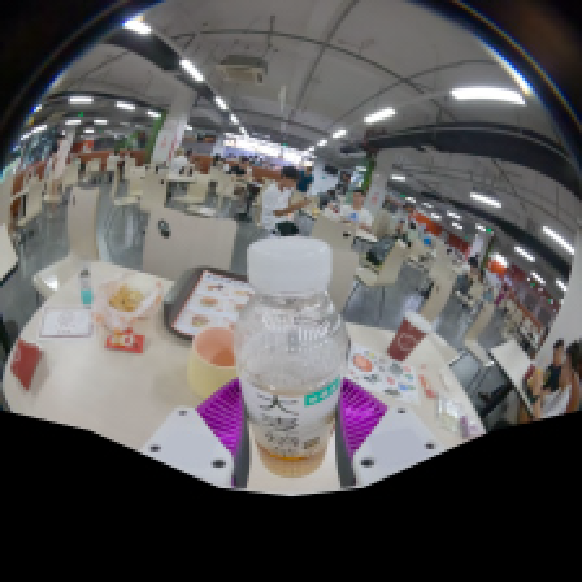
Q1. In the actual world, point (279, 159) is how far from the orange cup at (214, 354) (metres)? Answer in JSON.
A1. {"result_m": 8.13}

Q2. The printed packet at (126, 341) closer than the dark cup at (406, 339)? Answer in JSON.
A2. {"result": true}

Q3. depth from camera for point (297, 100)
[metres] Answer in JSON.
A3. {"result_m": 4.23}

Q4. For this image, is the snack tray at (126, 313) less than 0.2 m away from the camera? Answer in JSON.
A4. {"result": false}

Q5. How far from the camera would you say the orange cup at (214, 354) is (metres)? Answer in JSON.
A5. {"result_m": 0.35}

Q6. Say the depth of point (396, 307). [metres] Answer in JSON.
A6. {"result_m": 3.14}

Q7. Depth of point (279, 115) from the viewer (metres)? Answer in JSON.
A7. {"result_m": 5.36}

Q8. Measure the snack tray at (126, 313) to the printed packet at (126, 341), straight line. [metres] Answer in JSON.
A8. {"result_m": 0.06}

